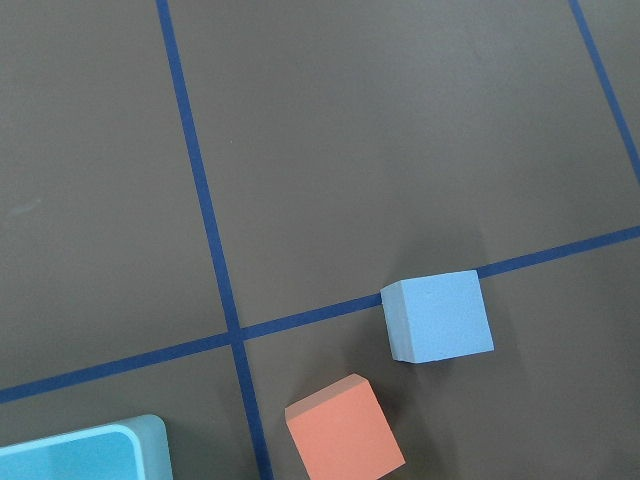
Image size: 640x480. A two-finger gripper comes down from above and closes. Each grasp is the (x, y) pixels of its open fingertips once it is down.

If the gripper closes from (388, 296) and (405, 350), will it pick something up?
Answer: No

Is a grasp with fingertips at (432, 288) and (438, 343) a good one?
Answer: No

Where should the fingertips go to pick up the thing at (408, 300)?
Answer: [[418, 260], [446, 374]]

